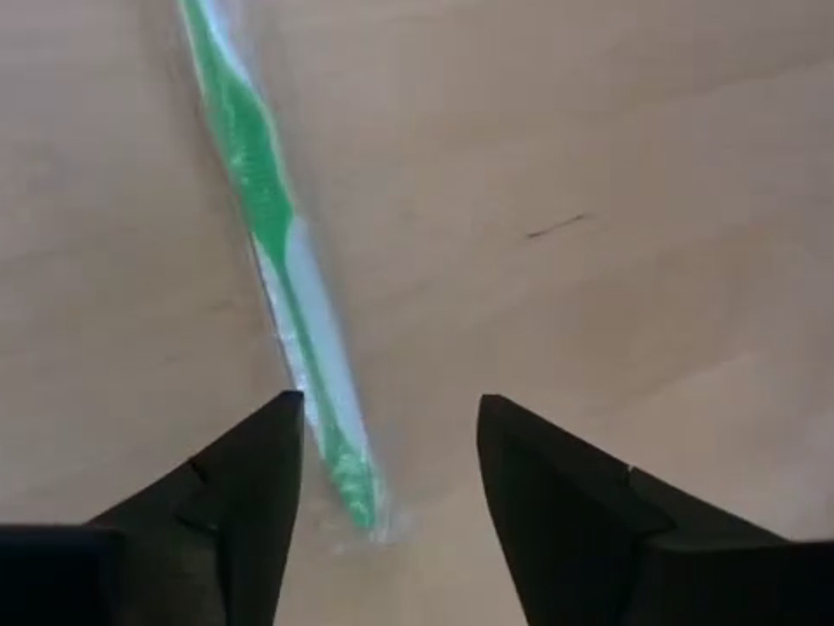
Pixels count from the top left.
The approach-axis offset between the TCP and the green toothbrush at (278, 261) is 28mm.
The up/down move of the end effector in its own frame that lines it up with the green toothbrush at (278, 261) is 24mm up.
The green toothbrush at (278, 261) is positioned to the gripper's left.
